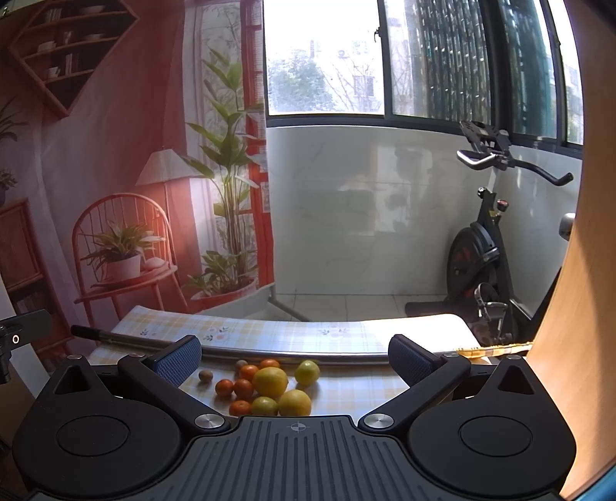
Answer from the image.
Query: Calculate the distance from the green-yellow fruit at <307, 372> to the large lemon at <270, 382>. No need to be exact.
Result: 7 cm
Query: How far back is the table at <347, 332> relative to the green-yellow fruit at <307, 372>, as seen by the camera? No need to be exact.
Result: 16 cm
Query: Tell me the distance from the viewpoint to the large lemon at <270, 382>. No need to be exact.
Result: 47 cm
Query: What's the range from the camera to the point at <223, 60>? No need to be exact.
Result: 94 cm
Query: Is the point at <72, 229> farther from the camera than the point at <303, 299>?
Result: no
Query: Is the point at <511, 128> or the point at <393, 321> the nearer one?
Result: the point at <393, 321>
